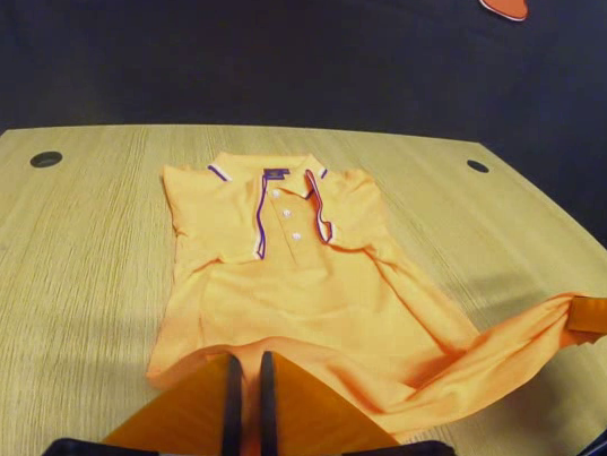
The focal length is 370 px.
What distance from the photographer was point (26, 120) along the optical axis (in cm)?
52.2

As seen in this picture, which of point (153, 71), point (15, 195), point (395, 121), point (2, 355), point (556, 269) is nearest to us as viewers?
point (2, 355)

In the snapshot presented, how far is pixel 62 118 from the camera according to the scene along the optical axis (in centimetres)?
55.0

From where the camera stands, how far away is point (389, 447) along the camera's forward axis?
7.5cm

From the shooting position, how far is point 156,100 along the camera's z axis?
0.586 m

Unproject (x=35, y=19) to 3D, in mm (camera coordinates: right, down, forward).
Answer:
(-441, -403, 388)

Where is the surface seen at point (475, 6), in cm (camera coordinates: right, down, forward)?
(38.1, -50.3, 55.4)

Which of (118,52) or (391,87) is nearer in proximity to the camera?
(118,52)

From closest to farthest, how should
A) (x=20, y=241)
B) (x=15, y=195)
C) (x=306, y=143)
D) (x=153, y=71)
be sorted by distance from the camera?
(x=20, y=241) < (x=15, y=195) < (x=153, y=71) < (x=306, y=143)

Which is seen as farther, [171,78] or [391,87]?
[391,87]

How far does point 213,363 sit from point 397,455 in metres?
0.086

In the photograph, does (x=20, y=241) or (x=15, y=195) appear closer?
(x=20, y=241)

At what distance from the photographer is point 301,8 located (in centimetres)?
51.7

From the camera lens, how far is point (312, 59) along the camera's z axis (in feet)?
1.971

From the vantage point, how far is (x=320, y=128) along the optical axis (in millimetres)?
725

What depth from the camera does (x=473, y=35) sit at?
2.009 ft

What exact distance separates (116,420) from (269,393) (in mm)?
185

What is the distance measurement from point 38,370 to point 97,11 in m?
0.596

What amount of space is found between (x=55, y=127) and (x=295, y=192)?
497mm

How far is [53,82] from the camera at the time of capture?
19.31 inches

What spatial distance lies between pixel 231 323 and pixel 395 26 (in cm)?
63.7

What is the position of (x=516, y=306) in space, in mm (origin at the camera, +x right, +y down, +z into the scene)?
(271, 113, 392)

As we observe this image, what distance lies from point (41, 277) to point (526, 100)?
108.6cm
